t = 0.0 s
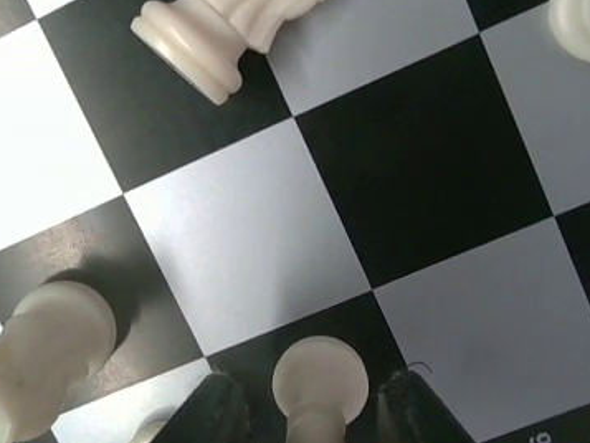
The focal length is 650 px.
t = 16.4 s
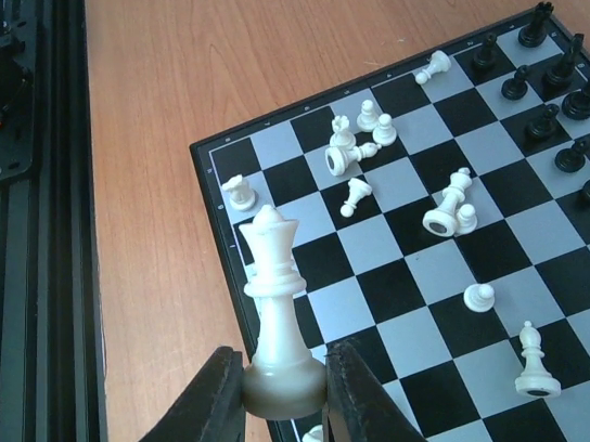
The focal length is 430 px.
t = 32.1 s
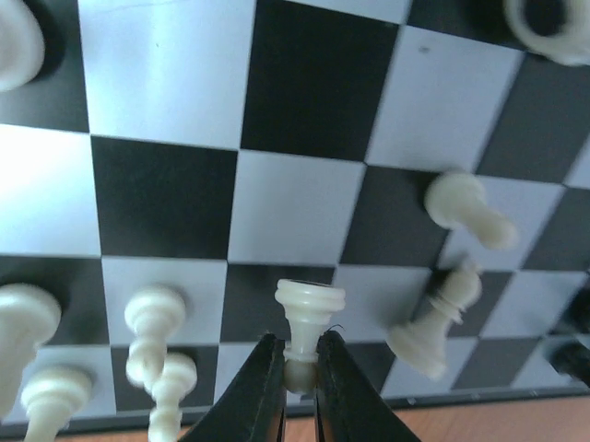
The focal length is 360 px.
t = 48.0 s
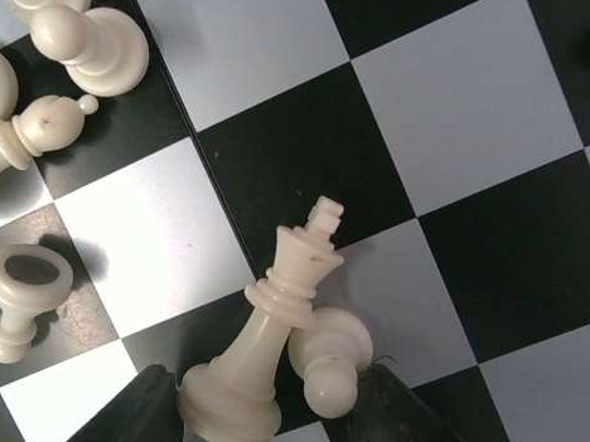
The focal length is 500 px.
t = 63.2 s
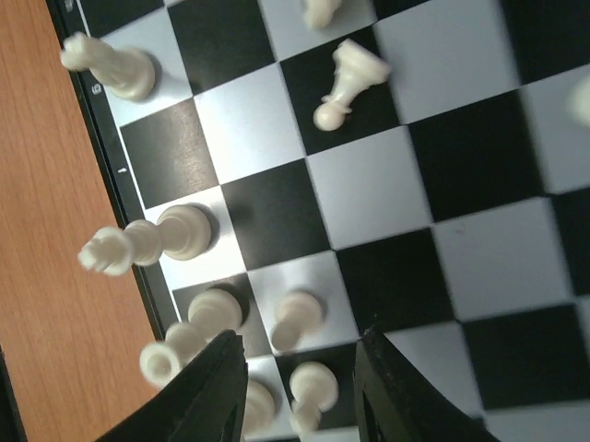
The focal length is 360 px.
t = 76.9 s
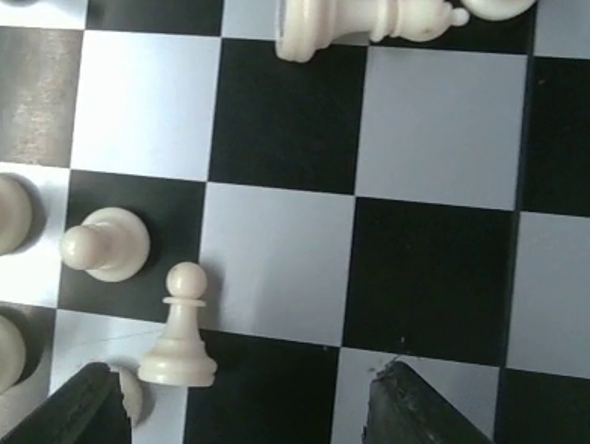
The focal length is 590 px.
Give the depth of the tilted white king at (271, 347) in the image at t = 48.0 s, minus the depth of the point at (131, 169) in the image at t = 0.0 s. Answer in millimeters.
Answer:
-23 mm
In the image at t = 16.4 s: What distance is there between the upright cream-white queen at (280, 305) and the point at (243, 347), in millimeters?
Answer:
around 202 mm
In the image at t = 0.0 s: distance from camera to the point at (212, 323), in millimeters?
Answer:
around 113 mm
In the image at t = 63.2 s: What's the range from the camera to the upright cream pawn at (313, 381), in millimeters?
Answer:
around 119 mm
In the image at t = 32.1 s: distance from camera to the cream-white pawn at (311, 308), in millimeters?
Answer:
around 83 mm
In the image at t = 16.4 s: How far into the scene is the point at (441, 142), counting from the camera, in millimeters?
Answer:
around 287 mm
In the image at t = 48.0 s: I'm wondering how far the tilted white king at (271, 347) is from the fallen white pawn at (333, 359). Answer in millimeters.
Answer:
around 11 mm
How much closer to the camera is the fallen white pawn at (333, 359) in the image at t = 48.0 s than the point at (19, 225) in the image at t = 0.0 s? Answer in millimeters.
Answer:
30 mm
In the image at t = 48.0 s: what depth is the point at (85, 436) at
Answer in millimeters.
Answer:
around 60 mm
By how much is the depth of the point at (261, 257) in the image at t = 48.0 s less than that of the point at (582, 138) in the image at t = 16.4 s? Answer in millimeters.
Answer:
175 mm
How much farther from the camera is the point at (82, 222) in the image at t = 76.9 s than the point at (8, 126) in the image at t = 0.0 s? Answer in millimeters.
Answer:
21 mm
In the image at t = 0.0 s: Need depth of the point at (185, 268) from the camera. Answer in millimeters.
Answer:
around 111 mm
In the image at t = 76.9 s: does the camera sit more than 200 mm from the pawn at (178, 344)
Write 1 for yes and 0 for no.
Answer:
0
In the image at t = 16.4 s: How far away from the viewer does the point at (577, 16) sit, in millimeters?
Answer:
around 326 mm
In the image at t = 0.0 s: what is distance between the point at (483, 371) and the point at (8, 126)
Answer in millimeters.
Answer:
around 90 mm
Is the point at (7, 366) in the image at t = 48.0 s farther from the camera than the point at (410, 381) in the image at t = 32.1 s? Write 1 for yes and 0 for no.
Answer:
0
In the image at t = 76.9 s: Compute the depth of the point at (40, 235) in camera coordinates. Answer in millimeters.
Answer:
around 130 mm
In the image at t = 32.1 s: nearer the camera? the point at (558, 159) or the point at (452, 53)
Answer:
the point at (452, 53)
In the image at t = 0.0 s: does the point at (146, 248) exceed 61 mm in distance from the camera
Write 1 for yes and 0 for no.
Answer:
1
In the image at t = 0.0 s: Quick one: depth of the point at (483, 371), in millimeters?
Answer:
around 111 mm
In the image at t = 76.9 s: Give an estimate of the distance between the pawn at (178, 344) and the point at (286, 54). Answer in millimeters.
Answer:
around 62 mm
